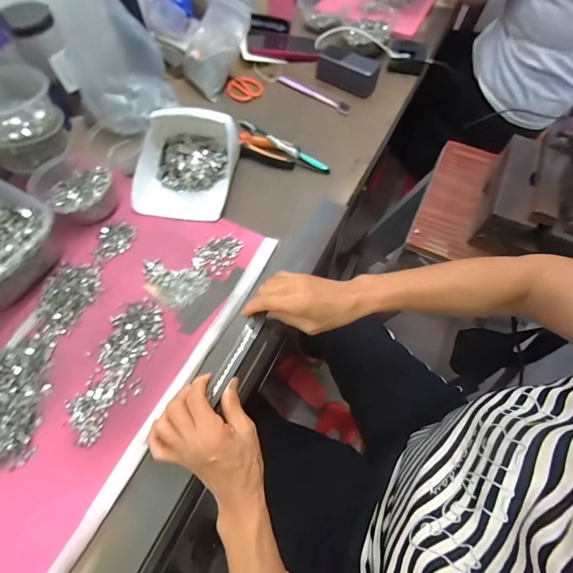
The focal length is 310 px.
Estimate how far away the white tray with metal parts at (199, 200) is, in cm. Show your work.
Opposite edges: (186, 107), (186, 221)
Actual size across the view: about 18.6 cm
Size in the image = 221 - 107 = 114 px
Distance = focal length * actual size / size in the image = 310 * 18.6 / 114 = 50.6 cm
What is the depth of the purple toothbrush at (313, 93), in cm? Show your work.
Opposite edges: (276, 78), (349, 111)
Actual size across the view: about 17.1 cm
Size in the image = sqrt((349 - 276)^2 + (111 - 78)^2) = 80 px
Distance = focal length * actual size / size in the image = 310 * 17.1 / 80 = 66.3 cm
